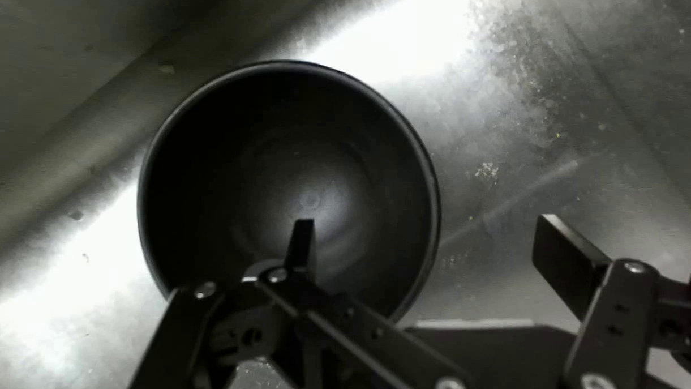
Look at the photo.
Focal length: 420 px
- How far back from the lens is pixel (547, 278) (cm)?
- I'd say 15.3 centimetres.
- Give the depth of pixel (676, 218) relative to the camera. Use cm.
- The depth is 18.8 centimetres.
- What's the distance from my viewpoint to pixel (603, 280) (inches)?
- That's 4.7 inches.
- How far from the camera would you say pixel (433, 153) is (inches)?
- Depth: 8.2 inches.
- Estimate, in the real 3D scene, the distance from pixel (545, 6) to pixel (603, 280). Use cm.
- approx 12.6 centimetres
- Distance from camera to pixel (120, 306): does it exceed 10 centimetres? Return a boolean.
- True
